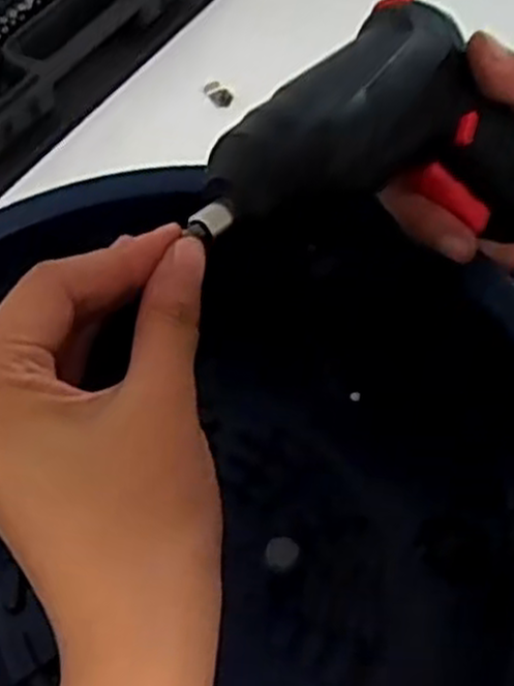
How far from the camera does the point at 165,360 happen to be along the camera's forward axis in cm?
20.9

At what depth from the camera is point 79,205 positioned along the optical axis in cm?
34.1

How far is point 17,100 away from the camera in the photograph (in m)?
0.48

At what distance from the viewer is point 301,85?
0.873 feet

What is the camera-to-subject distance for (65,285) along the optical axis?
208mm

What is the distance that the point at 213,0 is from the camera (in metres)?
0.60

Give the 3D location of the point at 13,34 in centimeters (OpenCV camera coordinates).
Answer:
(-14.9, -18.1, 51.2)

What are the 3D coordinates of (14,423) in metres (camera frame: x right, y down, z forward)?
(-0.057, 0.020, 0.184)

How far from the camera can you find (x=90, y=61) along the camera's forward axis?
0.52m

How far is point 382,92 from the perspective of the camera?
276 mm

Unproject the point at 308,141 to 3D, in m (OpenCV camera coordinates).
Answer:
(0.015, -0.058, 0.257)

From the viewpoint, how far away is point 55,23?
0.52 meters
